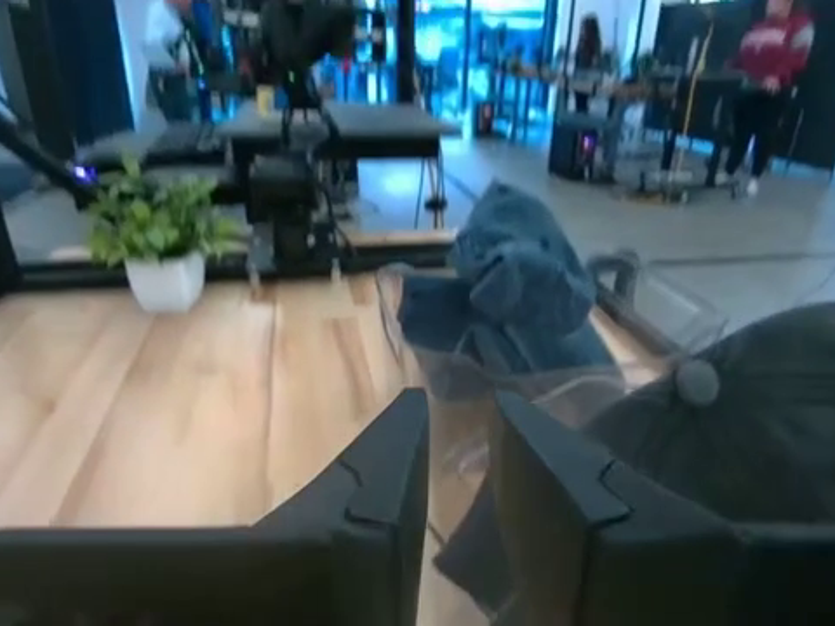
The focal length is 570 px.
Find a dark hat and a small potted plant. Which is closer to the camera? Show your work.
Dark hat: pixel (832, 418), depth: about 20.2 cm
Small potted plant: pixel (164, 226), depth: about 58.0 cm
Depths: 20.2 < 58.0
Answer: dark hat
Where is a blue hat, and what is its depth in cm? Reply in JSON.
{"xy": [527, 277], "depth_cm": 36.7}
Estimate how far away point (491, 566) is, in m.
0.217
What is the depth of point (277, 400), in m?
0.499
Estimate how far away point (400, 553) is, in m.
0.064
